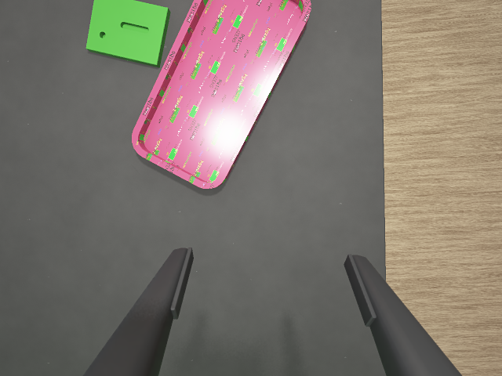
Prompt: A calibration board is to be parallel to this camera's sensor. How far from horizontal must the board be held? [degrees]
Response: About 5°.

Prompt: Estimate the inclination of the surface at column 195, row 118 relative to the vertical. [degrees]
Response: About 90°.

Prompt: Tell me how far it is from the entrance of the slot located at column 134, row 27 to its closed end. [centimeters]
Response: About 0.5 cm.

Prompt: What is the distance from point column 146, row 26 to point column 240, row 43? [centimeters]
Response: About 11.5 cm.

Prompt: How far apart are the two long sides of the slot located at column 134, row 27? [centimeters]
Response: About 0.7 cm.

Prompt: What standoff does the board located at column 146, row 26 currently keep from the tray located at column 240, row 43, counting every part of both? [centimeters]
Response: About 1.5 cm.

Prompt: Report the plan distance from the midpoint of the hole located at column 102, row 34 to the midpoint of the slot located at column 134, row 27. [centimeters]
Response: About 4.1 cm.

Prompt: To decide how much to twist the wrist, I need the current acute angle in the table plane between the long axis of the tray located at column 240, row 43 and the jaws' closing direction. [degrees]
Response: About 65°.

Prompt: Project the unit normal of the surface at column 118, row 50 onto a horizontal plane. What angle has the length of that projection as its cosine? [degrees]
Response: About 90°.

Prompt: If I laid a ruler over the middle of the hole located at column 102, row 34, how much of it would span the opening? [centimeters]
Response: About 0.8 cm.

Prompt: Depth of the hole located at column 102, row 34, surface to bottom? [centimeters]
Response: About 0.6 cm.

